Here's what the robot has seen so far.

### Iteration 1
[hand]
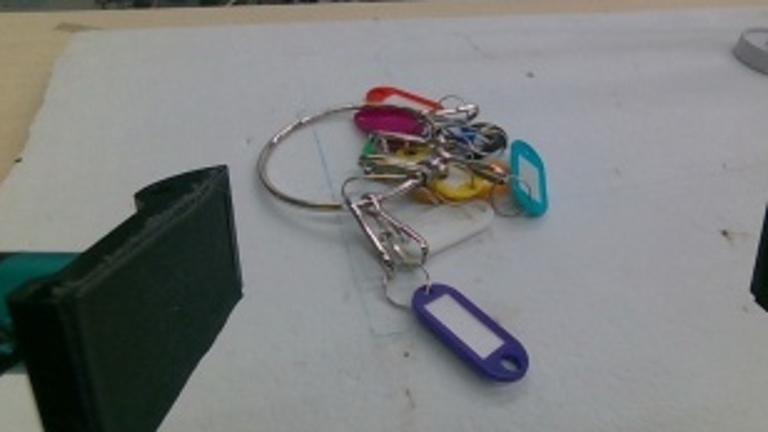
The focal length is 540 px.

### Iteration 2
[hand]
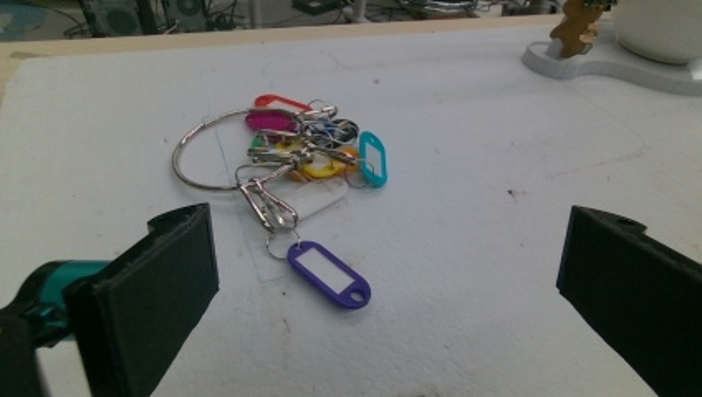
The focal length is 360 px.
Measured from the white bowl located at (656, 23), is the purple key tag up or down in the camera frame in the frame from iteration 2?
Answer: down
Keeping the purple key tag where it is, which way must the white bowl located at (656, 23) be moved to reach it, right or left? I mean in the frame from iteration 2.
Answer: left
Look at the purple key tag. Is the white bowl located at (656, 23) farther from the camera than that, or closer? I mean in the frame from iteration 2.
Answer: farther
